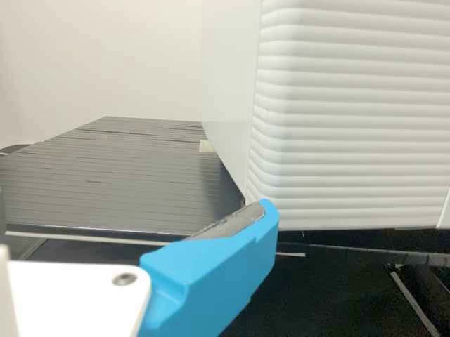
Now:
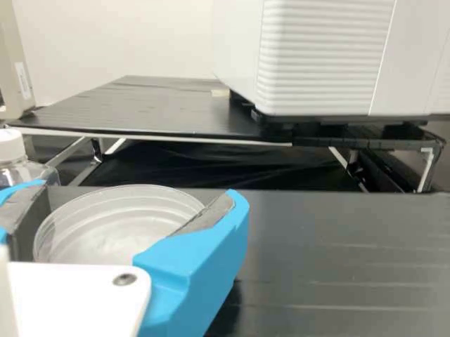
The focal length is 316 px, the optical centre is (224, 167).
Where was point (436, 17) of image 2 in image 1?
out of view
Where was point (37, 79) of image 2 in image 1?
[11, 115]
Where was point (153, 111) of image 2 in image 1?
[108, 182]
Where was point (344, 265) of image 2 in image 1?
out of view
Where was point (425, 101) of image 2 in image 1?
out of view
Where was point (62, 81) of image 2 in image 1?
[39, 118]
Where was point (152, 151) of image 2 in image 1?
hidden
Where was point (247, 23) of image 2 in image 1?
[237, 72]
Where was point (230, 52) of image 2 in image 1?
[217, 105]
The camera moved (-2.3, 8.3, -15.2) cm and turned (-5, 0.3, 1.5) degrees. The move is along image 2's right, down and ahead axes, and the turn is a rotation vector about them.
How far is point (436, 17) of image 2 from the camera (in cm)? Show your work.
Same point in image 1: out of view, so can't triangulate
Depth by eye ≈ 34.5 cm
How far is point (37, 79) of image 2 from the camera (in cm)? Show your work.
Same point in image 1: (11, 115)
Lens distortion: small
Without the rotation = (11, 115) rotated by (5, -0.3, -1.5) degrees = (3, 92)
Shift in x = 3 - 37 = -34 px
Pixels from centre = 3 - 224 = -221 px
Depth = (focal length × move right - pixels from centre × move ahead) / shift = (316 × (-2.3) - (-221) × (-15.2)) / (-34) = (-726.8 - 3359.2) / (-34) = -4086 / (-34) = 120.2 cm
